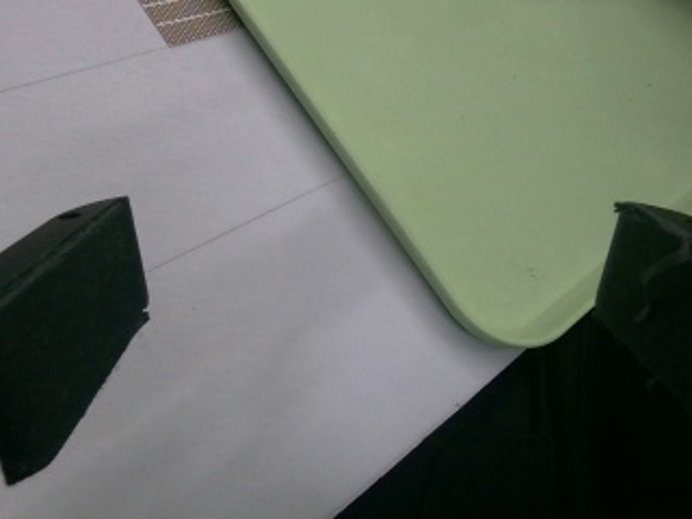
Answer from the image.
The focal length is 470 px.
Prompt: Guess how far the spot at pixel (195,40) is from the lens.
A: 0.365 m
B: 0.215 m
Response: B: 0.215 m

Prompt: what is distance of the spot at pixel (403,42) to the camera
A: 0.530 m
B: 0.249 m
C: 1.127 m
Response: B: 0.249 m

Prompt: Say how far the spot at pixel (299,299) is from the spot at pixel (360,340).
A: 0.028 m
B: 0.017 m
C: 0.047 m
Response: A: 0.028 m

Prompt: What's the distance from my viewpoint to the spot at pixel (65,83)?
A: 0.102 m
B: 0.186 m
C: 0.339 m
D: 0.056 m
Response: B: 0.186 m

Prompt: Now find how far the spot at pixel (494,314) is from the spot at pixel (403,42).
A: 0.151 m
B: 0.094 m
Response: A: 0.151 m

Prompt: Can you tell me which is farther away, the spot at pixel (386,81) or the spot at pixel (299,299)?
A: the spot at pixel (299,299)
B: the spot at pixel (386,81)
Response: B: the spot at pixel (386,81)

